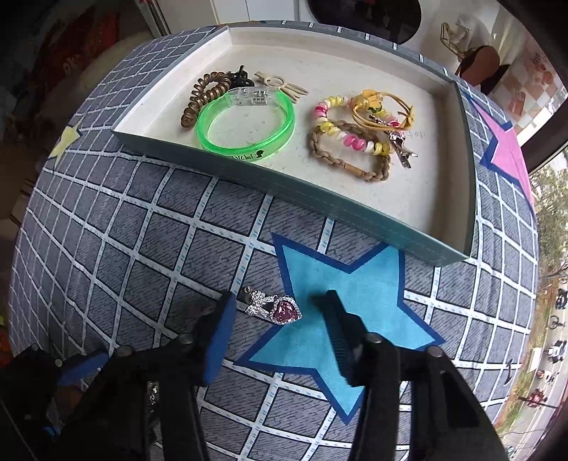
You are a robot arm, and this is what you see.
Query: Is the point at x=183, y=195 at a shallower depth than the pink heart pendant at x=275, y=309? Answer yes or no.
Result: no
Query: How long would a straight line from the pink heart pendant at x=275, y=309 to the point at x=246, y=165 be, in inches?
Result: 3.2
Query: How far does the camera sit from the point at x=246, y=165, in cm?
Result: 11.2
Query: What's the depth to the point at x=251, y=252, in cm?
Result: 13.5
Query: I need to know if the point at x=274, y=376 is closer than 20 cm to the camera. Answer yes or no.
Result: yes
